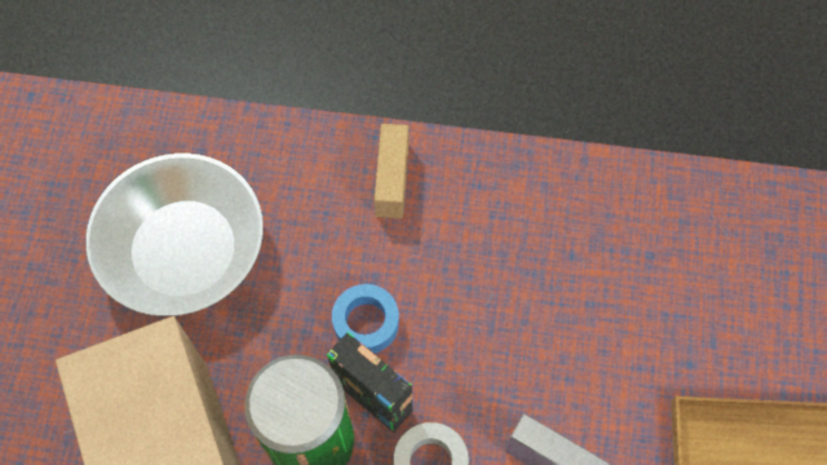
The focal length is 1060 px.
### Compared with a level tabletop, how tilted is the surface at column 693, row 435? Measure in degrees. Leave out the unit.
0

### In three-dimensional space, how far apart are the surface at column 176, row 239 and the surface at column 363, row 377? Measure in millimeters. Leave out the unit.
225

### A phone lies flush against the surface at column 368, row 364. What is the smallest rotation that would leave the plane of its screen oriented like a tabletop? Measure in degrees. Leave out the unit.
0

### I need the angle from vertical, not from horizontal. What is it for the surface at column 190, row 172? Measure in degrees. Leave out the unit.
37

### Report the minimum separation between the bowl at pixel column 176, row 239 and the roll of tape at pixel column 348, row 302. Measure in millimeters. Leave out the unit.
71

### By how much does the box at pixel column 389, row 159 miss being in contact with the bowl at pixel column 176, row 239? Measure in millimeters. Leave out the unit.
91

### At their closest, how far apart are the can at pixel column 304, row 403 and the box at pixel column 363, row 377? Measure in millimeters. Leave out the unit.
12

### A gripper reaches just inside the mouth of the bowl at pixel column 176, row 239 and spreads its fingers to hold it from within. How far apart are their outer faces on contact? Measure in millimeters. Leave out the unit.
135

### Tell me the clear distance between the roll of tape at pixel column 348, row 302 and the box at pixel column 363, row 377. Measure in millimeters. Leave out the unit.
8

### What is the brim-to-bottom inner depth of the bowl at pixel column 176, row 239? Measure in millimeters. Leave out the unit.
33

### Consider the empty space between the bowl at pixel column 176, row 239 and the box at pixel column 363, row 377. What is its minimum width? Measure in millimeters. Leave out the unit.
101

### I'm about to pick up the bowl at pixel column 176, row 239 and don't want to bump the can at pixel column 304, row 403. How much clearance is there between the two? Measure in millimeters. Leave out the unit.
91

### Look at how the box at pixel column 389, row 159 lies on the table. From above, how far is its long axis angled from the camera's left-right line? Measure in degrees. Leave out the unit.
86

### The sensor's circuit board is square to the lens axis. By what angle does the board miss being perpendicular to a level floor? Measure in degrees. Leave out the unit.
67

